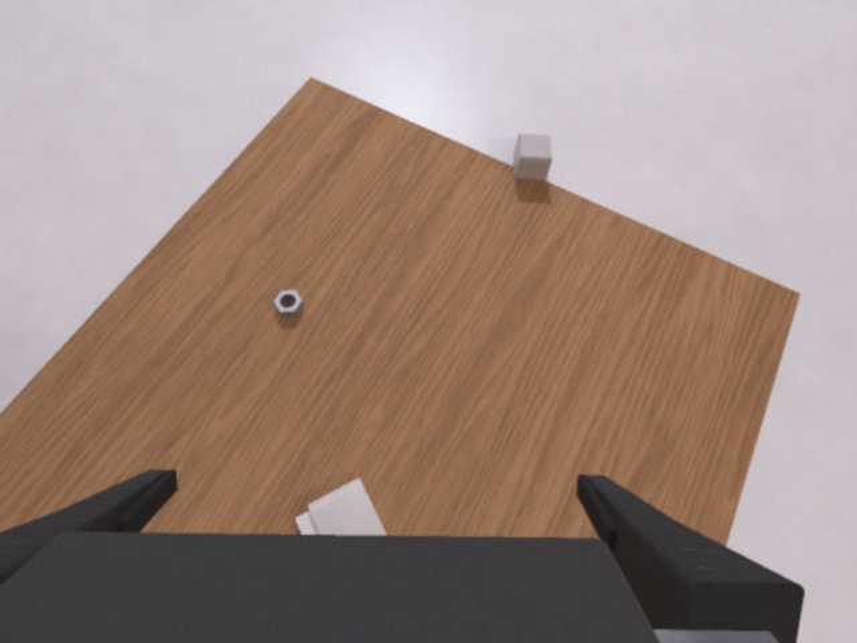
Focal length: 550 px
[request] For alignment with the plug at (342, 513), what lateral step should the arm take (inches)?
[reply] left: 1.1 inches
[request] Lateral offset, tool tip to the nut at (288, 296) (inches)?
[reply] left: 2.5 inches
[request] How should I move, left or right, to get my gripper in line with the cube at (532, 156)?
[reply] right
[request] in gripper frame, up/down to the plug at (342, 513) (inches)?
[reply] down: 2.9 inches
[request] Quick one: depth of the plug at (342, 513) (inches)?
[reply] 9.8 inches
[request] Lateral shift needed to align the end effector with point (81, 228) (inches)?
[reply] left: 7.4 inches
